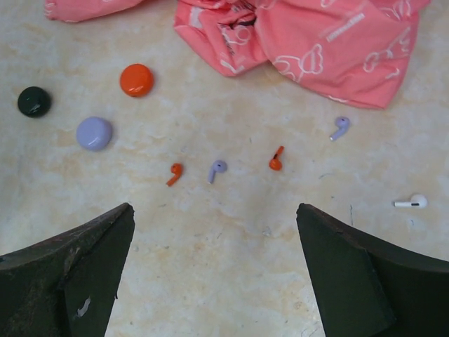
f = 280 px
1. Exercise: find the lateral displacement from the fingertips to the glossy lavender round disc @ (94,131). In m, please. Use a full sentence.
In the left-right direction, the glossy lavender round disc @ (94,131) is displaced from the claw by 0.176 meters left.
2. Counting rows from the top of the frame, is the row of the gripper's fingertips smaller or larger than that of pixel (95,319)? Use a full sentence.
The row number is smaller for the gripper's fingertips.
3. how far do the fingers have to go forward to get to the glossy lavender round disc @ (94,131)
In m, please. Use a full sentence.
The forward distance from the fingertips along the tool axis to the glossy lavender round disc @ (94,131) is 0.206 meters.
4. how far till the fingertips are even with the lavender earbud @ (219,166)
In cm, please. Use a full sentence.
The lavender earbud @ (219,166) lies ahead of the gripper tips, along the gripper axis, by 15.0 centimeters.
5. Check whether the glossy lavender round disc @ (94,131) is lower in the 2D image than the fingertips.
No.
